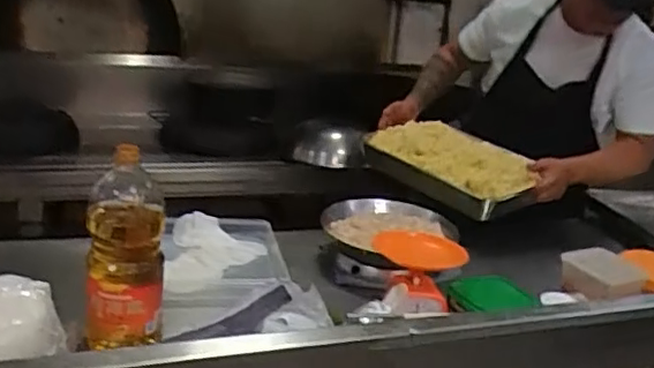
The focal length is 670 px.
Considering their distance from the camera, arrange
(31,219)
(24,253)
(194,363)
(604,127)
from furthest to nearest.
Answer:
(31,219), (604,127), (24,253), (194,363)

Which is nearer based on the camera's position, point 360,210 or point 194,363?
point 194,363

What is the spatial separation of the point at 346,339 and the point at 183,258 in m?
0.63

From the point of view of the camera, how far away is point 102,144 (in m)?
2.58

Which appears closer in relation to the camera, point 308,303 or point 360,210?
point 308,303

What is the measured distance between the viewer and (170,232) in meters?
1.53

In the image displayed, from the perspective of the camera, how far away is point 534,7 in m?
1.89

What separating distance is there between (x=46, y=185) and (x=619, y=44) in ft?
5.85

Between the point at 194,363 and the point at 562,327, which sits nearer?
the point at 194,363

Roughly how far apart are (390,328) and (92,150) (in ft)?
6.12

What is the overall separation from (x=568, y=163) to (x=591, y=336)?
27.18 inches

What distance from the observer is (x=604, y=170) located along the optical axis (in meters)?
1.76

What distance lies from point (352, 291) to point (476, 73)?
48.38 inches

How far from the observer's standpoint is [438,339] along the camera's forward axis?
3.061 ft

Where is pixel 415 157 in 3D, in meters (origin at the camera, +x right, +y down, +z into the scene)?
(0.239, -0.071, 1.792)

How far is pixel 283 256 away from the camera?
1533 millimetres

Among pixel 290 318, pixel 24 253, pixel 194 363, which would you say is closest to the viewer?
pixel 194 363

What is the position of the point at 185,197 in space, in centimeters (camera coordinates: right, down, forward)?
(-52.6, 5.1, 246.5)

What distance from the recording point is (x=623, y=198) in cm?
203.0

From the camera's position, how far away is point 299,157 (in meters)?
2.69

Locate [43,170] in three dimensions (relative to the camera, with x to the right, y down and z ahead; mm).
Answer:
(-975, -47, 2281)

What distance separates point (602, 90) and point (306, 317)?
1.17 meters

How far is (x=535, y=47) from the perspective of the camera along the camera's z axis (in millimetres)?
1782
